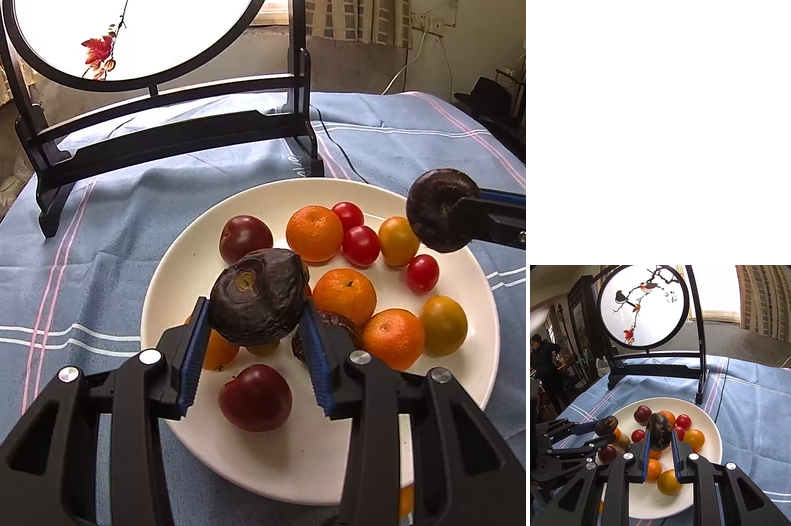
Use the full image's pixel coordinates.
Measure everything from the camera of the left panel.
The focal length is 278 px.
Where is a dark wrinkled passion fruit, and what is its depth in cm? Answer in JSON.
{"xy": [258, 297], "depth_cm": 10.4}
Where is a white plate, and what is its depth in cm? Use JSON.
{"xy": [177, 256], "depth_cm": 20.5}
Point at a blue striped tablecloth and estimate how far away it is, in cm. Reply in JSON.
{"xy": [114, 229], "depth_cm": 25.8}
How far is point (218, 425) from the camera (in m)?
0.13
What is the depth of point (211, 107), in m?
0.46
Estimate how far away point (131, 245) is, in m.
0.25
